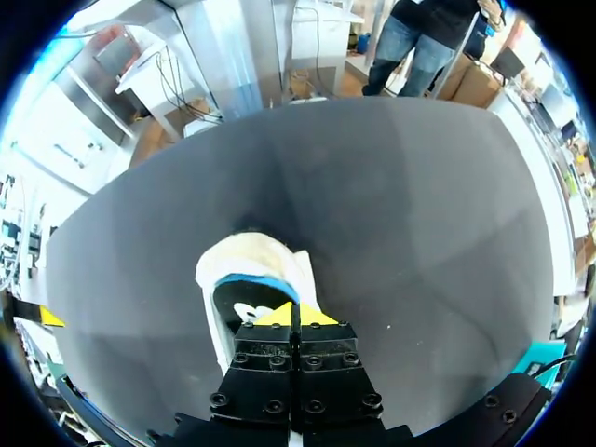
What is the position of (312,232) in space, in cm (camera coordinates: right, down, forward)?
(1.8, 0.5, 22.1)

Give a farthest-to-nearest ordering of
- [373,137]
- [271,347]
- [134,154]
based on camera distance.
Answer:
[134,154], [373,137], [271,347]

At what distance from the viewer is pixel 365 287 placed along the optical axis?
203mm

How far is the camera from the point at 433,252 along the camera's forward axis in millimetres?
208

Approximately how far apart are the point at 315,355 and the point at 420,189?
0.828 feet

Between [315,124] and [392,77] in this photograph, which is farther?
[392,77]

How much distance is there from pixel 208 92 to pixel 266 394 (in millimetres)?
728

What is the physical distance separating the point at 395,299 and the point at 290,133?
0.26 metres

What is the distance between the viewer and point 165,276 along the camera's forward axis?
213 mm

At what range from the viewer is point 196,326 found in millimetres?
197

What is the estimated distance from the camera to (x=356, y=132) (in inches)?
10.06

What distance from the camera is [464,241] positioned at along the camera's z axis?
8.22 inches

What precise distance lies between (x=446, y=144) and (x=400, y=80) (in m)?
1.57

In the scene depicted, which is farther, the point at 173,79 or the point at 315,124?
the point at 173,79

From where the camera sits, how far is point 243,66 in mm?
375

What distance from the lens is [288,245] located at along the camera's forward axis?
0.718ft

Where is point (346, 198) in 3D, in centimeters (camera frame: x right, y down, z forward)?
(6.0, -3.5, 23.0)

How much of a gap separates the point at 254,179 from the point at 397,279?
0.21 meters

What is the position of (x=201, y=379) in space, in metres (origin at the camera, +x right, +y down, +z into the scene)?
(-0.124, 0.197, 0.177)

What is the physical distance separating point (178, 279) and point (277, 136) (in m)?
0.23

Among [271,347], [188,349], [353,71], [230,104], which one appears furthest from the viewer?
[353,71]

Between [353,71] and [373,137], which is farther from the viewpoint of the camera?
[353,71]

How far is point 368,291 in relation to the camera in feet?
0.66
